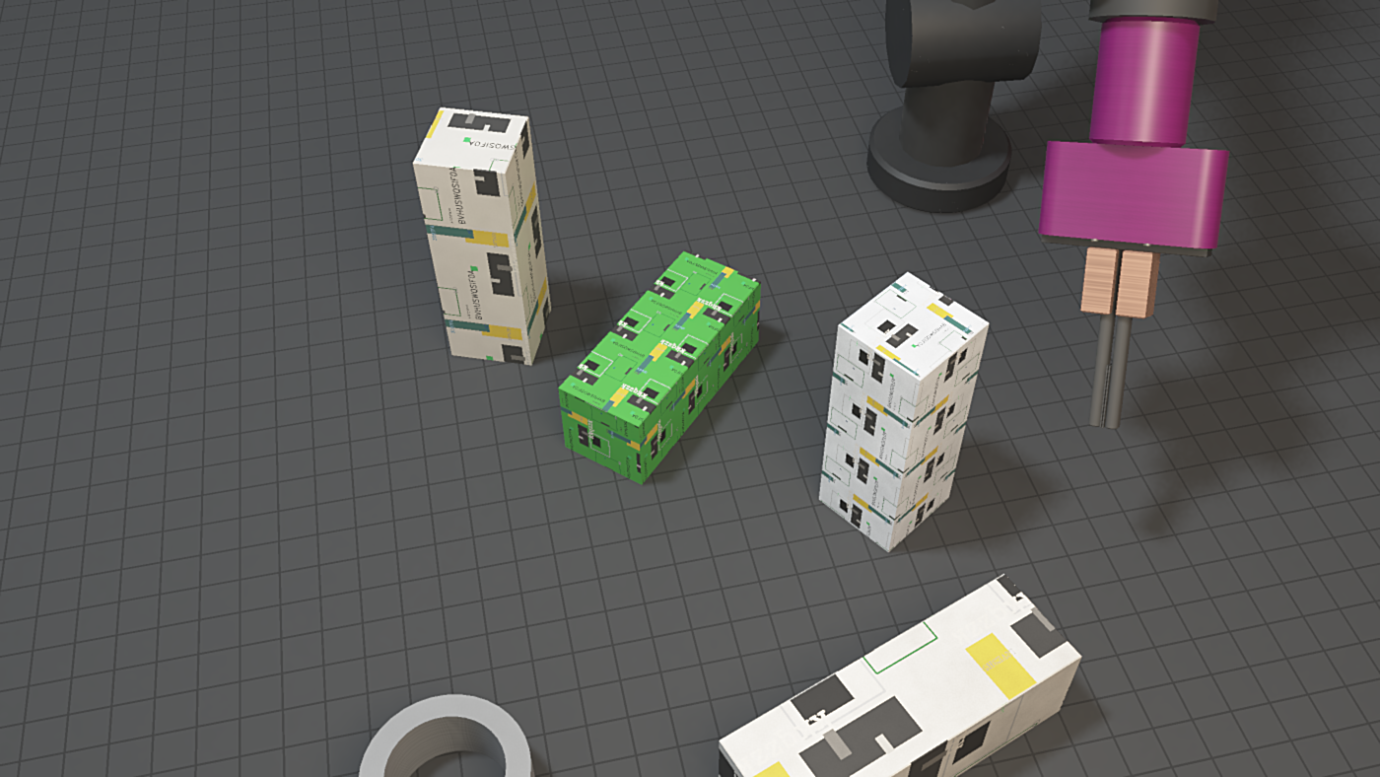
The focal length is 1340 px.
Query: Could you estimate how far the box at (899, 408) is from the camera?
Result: 88.7 cm
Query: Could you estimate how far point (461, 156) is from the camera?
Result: 98.3 cm
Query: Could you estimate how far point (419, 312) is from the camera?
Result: 116.9 cm
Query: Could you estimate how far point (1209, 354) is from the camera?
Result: 113.0 cm
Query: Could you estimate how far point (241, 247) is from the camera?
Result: 122.5 cm
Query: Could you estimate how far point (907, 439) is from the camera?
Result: 90.0 cm
